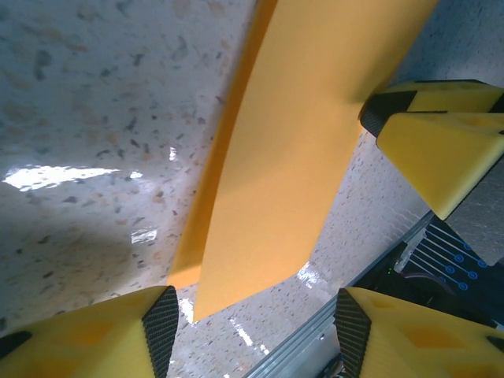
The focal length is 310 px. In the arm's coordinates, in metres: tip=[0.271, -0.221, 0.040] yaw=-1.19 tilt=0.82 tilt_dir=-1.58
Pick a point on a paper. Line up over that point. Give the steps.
Paper: pixel (299, 142)
Spot straight below the gripper: (195, 241)
Error right in the image ≈ 0.053 m
Error up in the image ≈ 0.017 m
Image right, in the arm's axes = (cos(yaw), sin(yaw)) = (cos(-1.19), sin(-1.19)) = (0.372, -0.928)
Image up, in the arm's axes = (-sin(yaw), cos(yaw)) = (0.928, 0.372)
Move = error right × image right + error up × image up = 0.053 × (0.372, -0.928) + 0.017 × (0.928, 0.372) = (0.035, -0.043) m
Target = tip + move = (0.271, -0.221) + (0.035, -0.043) = (0.306, -0.264) m
Distance to move = √(0.035² + (-0.043)²) = 0.055 m
Lined up to begin with (within 0.02 m)? 0.055 ≥ 0.02, so no
